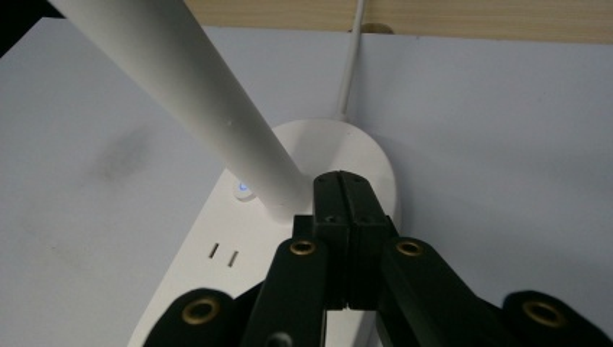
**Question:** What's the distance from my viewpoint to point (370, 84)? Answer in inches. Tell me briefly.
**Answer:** Estimated at 8.3 inches.

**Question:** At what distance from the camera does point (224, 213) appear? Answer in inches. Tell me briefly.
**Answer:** Roughly 6.4 inches.

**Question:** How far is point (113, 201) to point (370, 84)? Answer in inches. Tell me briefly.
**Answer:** approx 8.3 inches

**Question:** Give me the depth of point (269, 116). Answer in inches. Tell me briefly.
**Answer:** Its depth is about 9.0 inches.

